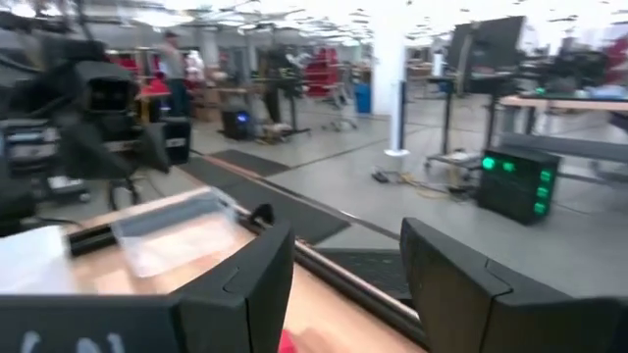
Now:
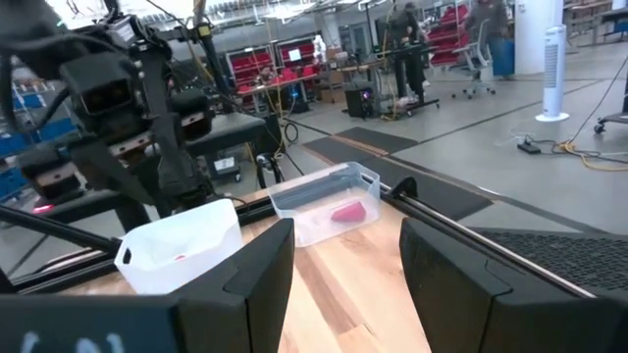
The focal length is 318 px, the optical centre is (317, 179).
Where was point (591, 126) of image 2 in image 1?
[421, 162]
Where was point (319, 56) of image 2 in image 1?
[195, 72]
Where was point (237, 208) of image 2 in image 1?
[73, 235]
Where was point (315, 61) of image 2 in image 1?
[190, 76]
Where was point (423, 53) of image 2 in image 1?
[297, 85]
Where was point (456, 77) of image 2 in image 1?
[326, 111]
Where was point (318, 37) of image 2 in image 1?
[195, 53]
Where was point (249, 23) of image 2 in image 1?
[113, 22]
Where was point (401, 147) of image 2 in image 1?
[274, 171]
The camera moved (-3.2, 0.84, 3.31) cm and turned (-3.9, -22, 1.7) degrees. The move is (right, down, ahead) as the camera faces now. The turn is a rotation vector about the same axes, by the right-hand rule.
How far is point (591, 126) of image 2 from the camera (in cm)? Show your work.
In image 1: (421, 162)
Lens distortion: small
Without the rotation = (421, 162) rotated by (3.9, 22, -1.7) degrees = (585, 127)
Parallax in x = 585 - 591 = -6 px, too small to triangulate
Depth by eye: about 302.7 cm
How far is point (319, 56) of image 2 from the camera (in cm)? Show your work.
In image 1: (195, 72)
Lens distortion: small
Without the rotation = (195, 72) rotated by (3.9, 22, -1.7) degrees = (318, 57)
Parallax in x = 318 - 319 = -1 px, too small to triangulate
Depth by eye: about 532.1 cm
